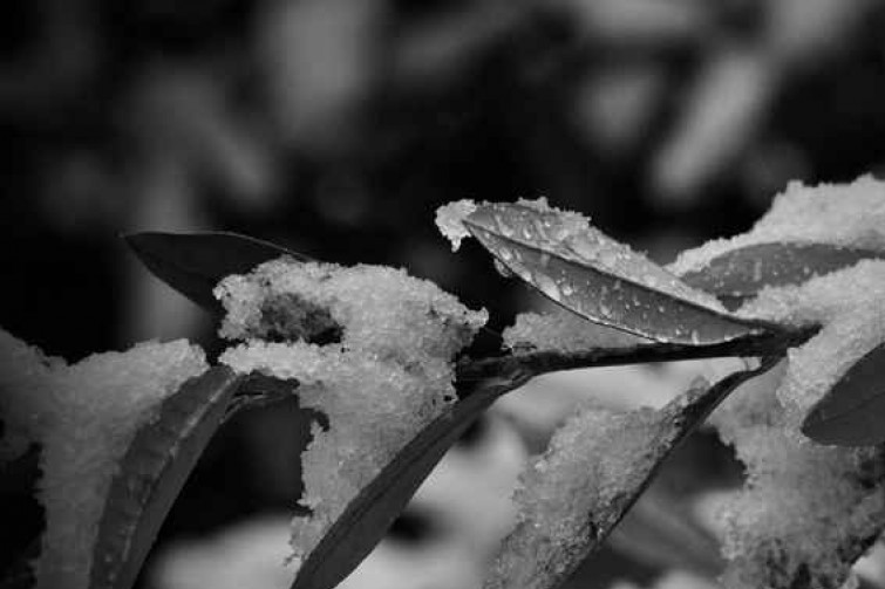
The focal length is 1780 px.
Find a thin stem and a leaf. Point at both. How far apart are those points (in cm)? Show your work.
Thin stem: pixel (628, 356), depth ≈ 30.6 cm
Leaf: pixel (603, 276), depth ≈ 30.0 cm
Difference in the image plane ≈ 1.4 cm
Depth difference = 30.6 - 30.0 = 0.6 cm
Straight-line distance = sqrt(difference in the image plane^2 + depth difference^2) = sqrt(1.4^2 + 0.6^2) = 1.5 cm
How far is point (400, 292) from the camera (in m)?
0.314
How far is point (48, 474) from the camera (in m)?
0.285
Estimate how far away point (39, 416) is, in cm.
29.0
